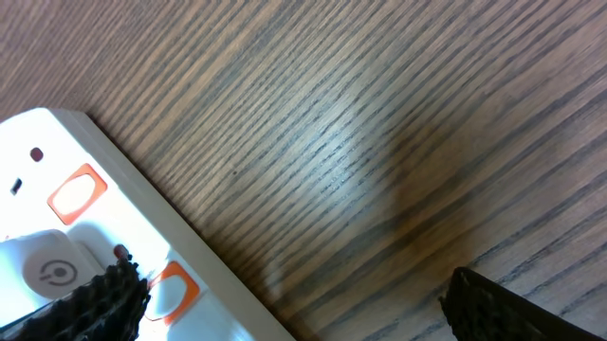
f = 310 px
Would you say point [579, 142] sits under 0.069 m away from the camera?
No
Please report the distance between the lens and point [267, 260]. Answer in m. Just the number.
0.127
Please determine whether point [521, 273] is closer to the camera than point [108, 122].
Yes
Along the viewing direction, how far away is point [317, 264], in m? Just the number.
0.122
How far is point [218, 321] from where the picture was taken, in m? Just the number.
0.111
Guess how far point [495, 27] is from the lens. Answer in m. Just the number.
0.103
